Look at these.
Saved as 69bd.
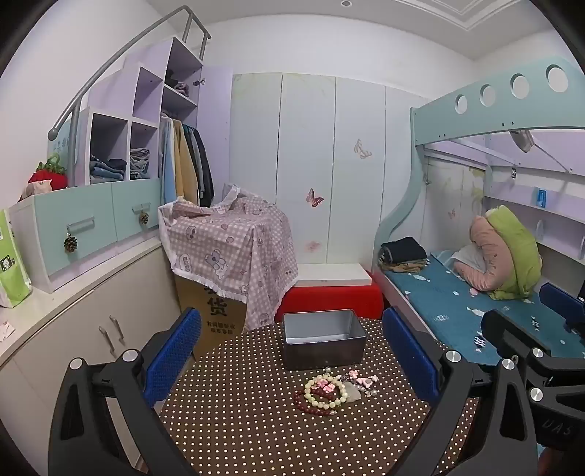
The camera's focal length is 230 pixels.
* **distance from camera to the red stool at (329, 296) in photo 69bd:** 1.442 metres.
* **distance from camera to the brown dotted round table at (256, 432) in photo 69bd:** 0.235 metres.
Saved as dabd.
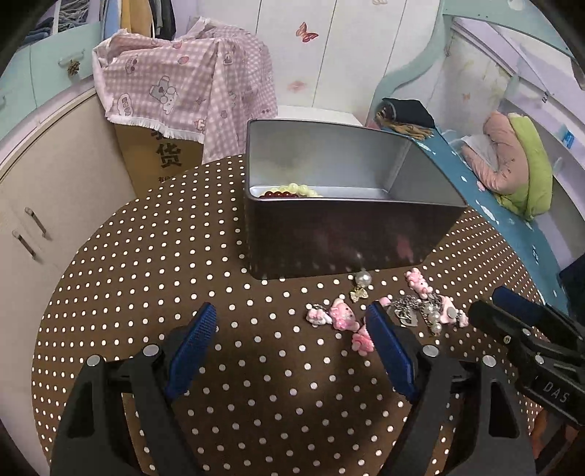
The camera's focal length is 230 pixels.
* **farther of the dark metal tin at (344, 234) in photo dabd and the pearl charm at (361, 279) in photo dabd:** The pearl charm.
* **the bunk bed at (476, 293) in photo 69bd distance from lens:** 1.099 metres.
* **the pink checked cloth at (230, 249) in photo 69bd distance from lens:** 0.907 metres.
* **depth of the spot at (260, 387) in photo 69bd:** 0.323 metres.
